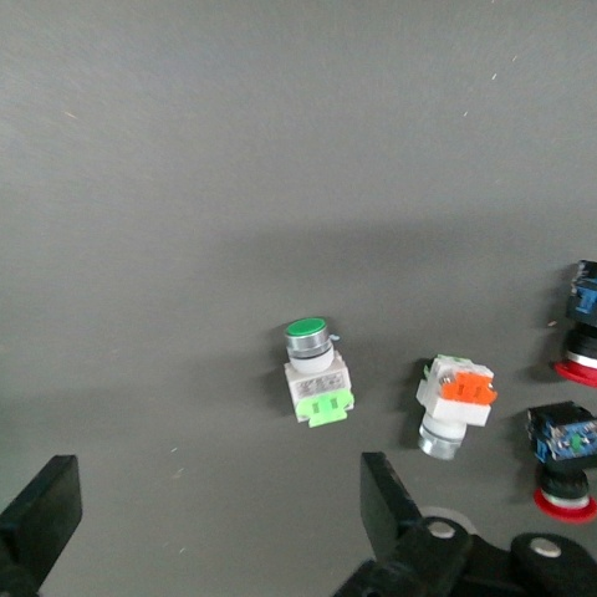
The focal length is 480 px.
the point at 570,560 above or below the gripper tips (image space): below
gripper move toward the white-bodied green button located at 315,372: right 48 millimetres, then up 9 millimetres, then forward 130 millimetres
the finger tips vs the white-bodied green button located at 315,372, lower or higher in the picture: lower
